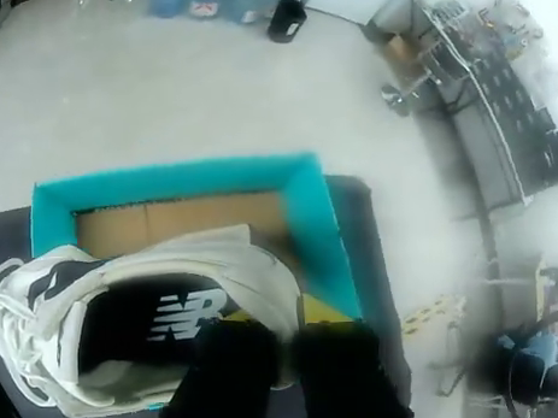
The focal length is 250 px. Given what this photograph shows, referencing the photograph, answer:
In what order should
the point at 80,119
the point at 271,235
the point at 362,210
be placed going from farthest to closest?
the point at 80,119
the point at 362,210
the point at 271,235

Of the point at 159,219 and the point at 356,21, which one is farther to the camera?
the point at 356,21

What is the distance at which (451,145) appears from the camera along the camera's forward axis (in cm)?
223.0

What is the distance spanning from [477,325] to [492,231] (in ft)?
3.236

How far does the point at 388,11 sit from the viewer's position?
77.60 inches

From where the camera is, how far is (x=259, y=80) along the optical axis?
5.081ft

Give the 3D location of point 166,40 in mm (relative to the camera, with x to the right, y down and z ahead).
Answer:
(-813, -1184, 1388)

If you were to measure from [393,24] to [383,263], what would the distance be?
2.942 m

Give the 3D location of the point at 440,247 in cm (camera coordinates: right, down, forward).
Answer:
(130.2, 32.1, 174.9)

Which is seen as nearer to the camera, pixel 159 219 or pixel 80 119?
pixel 159 219

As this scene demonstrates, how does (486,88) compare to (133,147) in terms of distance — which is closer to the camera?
(133,147)

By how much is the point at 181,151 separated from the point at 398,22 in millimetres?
2752

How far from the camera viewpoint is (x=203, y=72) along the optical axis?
4.650ft

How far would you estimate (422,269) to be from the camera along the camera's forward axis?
1.618m

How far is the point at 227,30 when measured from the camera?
1.578m

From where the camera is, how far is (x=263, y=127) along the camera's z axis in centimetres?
146.4

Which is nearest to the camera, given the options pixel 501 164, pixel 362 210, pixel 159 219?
pixel 159 219

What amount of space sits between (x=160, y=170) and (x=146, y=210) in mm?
142

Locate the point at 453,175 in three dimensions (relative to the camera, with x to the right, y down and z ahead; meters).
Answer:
(1.733, -0.329, 2.087)

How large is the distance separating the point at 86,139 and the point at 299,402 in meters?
1.512

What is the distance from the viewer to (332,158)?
62.14 inches

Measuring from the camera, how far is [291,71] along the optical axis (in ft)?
5.463

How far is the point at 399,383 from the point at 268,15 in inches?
94.09
